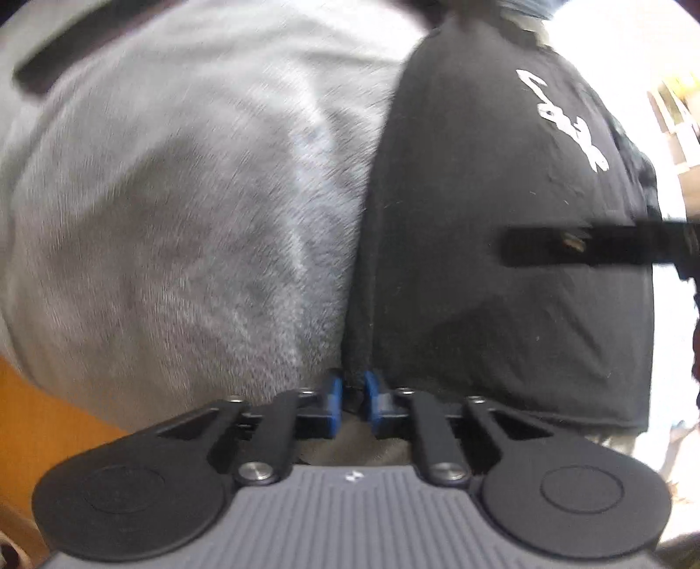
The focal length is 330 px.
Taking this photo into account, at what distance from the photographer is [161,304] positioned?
0.137m

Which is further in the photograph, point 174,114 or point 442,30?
point 442,30

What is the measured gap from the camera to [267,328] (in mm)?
153

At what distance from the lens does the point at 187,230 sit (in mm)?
142

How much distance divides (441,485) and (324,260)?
12.8cm

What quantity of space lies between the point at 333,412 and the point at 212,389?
3.03 inches

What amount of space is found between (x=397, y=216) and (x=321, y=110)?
8.3 centimetres

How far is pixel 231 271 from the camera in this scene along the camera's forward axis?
0.149 m

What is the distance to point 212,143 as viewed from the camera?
147mm

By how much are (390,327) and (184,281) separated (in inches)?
4.13

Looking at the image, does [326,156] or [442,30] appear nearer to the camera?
[326,156]

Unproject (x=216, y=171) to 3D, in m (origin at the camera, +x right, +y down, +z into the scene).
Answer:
(-0.070, -0.068, 0.147)

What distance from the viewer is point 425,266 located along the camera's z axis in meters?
0.172

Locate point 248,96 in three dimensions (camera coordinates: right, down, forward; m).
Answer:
(-0.062, -0.123, 0.158)

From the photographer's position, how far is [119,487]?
47 mm

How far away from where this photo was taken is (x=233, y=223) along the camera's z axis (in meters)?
0.150

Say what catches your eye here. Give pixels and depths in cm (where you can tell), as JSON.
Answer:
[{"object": "black T-shirt", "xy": [503, 219]}, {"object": "grey blanket", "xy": [175, 219], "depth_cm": 14.0}]
